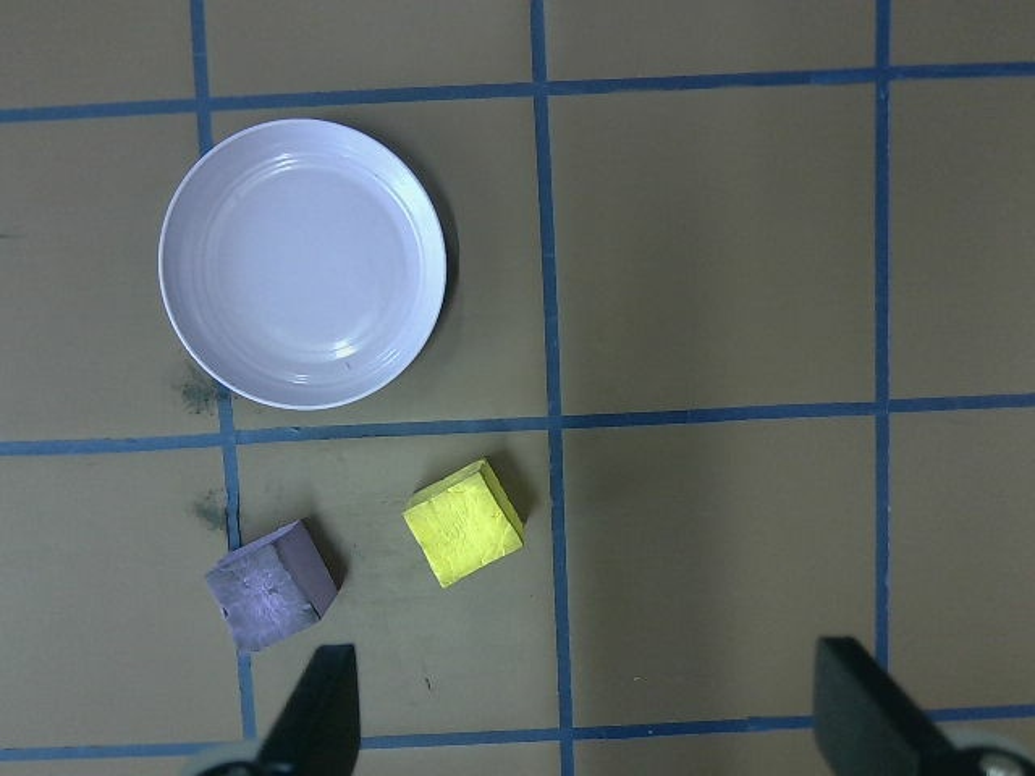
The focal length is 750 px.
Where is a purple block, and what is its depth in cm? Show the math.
Position in the image: (270, 584)
Edge pixels: (222, 613), (325, 563)
Size in the image = sqrt((325 - 222)**2 + (613 - 563)**2) = 114 px
Physical size ~ 7.6 cm
Depth = focal length * physical size / size in the image = 750 * 7.6 / 114 = 50.0 cm
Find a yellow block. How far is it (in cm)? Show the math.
Position in the image: (464, 521)
Edge pixels: (419, 546), (510, 497)
Size in the image = sqrt((510 - 419)**2 + (546 - 497)**2) = 103 px
Physical size ~ 7.0 cm
Depth = focal length * physical size / size in the image = 750 * 7.0 / 103 = 51.0 cm
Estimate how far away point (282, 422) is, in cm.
54.9
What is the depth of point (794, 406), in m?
0.548
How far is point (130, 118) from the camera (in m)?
0.533
